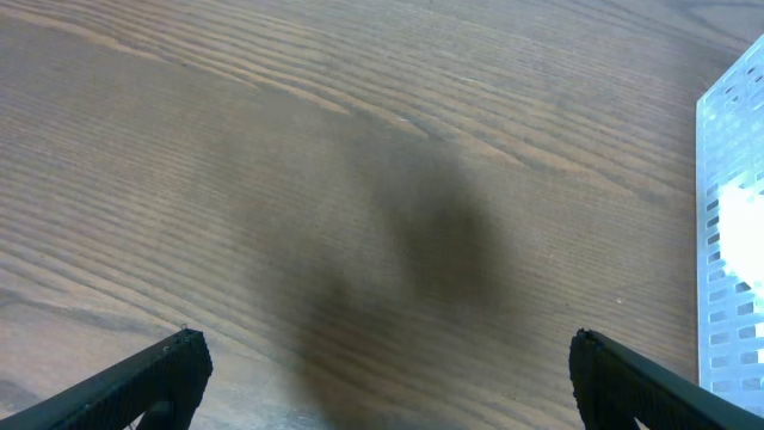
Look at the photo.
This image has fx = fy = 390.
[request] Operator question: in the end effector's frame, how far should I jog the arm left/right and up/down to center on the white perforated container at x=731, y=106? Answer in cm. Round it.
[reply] 25 cm right, 2 cm up
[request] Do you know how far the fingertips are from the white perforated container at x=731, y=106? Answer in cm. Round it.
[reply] Around 33 cm
